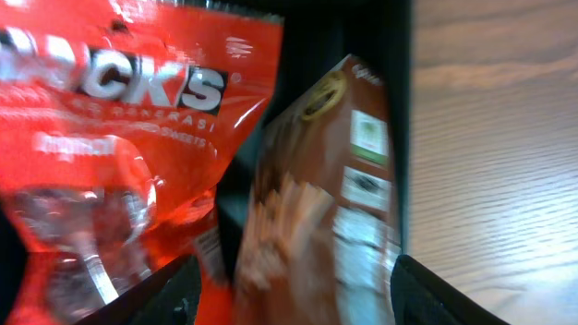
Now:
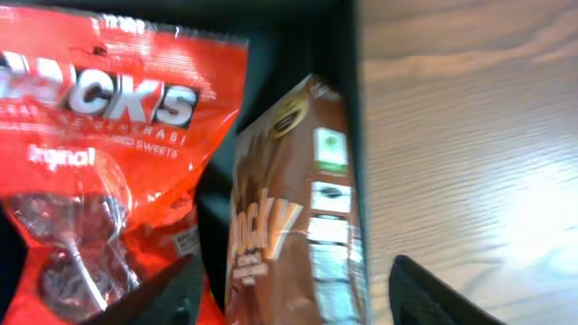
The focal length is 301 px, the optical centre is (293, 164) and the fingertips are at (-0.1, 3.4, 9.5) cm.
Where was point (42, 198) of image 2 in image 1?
[50, 195]
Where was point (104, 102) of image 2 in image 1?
[122, 86]
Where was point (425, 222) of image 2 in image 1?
[447, 243]
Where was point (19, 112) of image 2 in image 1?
[26, 96]
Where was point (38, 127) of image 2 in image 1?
[48, 113]
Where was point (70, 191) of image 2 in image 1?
[86, 185]
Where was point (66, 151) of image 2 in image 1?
[81, 140]
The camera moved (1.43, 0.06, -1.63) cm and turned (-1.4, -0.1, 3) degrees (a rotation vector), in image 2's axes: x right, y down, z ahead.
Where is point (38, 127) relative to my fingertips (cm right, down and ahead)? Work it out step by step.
Match in image 1: (48, 113)
Lens distortion: small
Corrected for the turn = (48, 113) rotated by (1.4, 0.1, -3) degrees = (45, 118)
Disparity in y = 118 - 127 = -9 px, too small to triangulate
Estimated depth ≈ 11.7 cm
Right of the camera ≈ -10.1 cm
Down from the camera ≈ -1.4 cm
From the fingertips = (right, down, depth) - fingertips = (-10.1, -1.4, 11.7) - (-0.1, 3.4, 9.5) = (-10.0, -4.8, 2.2) cm
Between the fingers? no
